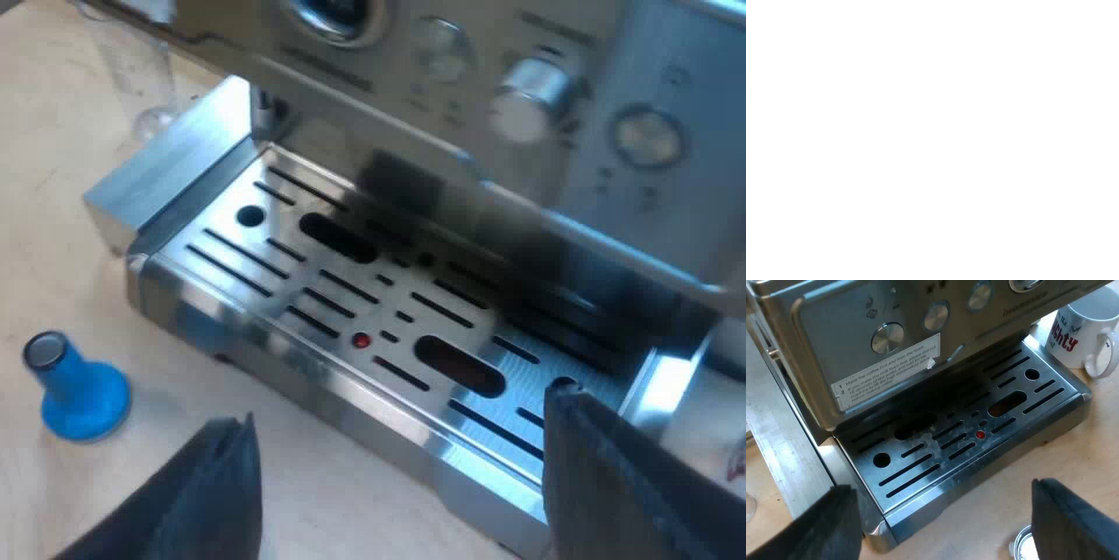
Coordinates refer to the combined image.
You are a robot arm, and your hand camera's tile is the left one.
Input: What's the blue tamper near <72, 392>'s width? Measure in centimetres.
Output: roughly 4.4 cm
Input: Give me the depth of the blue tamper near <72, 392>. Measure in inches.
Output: roughly 15.8 in
